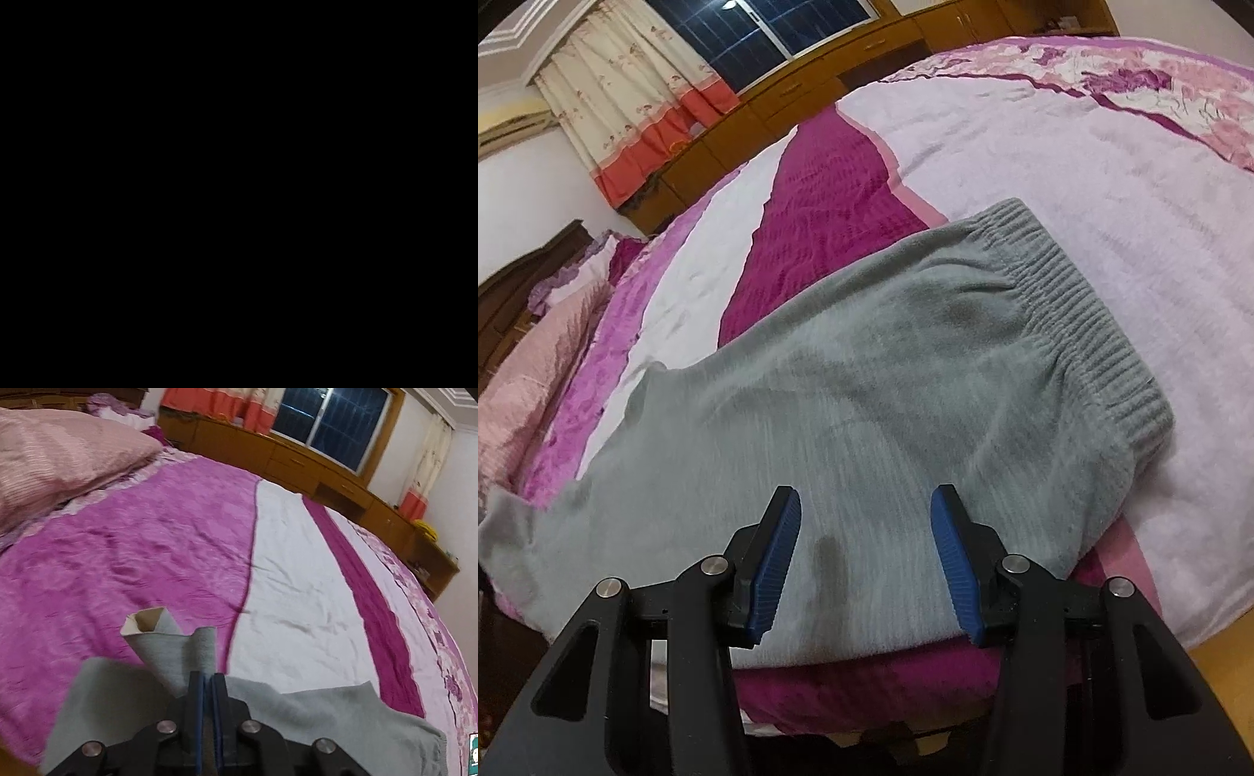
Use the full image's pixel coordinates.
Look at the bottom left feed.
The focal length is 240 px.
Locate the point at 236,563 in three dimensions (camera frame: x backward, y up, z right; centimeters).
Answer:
(-48.7, 3.6, -0.6)

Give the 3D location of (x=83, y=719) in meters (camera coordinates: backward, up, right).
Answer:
(-0.149, -0.116, -0.132)

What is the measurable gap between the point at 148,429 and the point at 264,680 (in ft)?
5.72

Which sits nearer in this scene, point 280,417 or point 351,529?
point 351,529

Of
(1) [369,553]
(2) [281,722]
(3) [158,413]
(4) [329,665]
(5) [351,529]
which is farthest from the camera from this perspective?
(3) [158,413]

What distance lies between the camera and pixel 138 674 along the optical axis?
0.666 ft

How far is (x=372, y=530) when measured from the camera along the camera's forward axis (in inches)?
90.10

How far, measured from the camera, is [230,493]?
34.02 inches

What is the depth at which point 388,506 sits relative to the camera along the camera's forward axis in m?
2.12

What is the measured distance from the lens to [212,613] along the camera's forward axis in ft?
1.12

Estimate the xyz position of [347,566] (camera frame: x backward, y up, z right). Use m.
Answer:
(-0.731, 0.058, 0.355)

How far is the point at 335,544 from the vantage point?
0.88 m

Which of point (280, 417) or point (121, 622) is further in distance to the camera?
point (280, 417)

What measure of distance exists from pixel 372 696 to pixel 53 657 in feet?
1.41

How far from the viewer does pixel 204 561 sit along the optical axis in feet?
1.49

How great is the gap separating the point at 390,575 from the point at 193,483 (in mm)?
886

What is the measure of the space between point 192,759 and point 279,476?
2.45 meters

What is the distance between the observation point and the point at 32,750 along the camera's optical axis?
112mm

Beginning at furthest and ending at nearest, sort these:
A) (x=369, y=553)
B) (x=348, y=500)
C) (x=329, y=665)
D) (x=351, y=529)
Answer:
1. (x=348, y=500)
2. (x=351, y=529)
3. (x=369, y=553)
4. (x=329, y=665)

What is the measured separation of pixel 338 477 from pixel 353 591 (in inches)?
79.42

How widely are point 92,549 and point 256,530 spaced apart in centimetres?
43.1

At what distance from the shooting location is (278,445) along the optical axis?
2.05 metres

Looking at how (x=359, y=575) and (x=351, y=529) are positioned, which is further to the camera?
(x=351, y=529)
